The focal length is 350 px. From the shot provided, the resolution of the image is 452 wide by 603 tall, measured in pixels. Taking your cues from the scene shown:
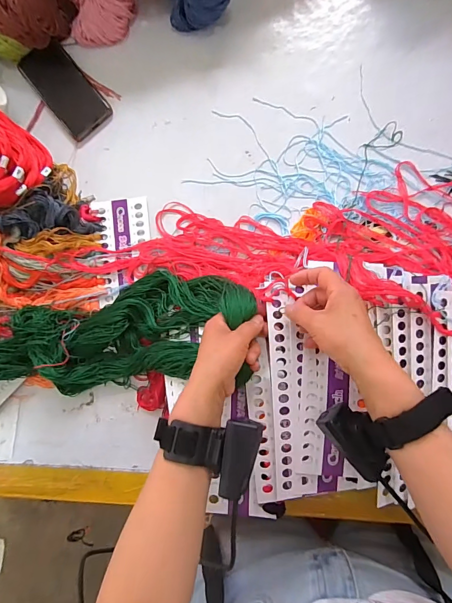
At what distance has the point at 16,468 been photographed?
21.34 inches

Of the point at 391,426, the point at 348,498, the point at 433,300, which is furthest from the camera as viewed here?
the point at 348,498

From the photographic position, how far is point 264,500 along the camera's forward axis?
1.292 feet

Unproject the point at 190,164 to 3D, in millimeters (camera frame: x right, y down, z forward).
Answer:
(-53, -206, 528)

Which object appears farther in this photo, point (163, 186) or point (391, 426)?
point (163, 186)

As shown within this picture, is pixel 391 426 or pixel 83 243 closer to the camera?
pixel 391 426

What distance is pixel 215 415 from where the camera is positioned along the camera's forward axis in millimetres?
347

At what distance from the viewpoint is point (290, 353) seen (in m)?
0.40

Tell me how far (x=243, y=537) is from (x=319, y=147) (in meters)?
0.58

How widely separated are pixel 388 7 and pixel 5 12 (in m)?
0.55

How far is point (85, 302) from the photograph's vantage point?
20.35 inches

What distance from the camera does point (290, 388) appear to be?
395 millimetres

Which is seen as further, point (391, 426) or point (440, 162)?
point (440, 162)

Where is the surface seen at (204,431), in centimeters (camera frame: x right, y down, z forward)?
(-2.1, 12.3, 33.3)

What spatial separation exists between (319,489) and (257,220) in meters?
0.35

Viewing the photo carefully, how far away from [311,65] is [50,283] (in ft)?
1.66

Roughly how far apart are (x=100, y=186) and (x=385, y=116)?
1.423ft

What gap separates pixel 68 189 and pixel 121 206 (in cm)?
9.0

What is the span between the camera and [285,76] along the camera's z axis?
1.719 feet

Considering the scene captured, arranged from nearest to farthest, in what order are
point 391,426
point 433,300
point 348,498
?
point 391,426
point 433,300
point 348,498

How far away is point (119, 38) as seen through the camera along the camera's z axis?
1.809 ft

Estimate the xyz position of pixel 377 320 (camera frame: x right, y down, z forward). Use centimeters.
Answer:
(16.4, 2.1, 37.9)

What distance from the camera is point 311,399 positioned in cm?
39.5
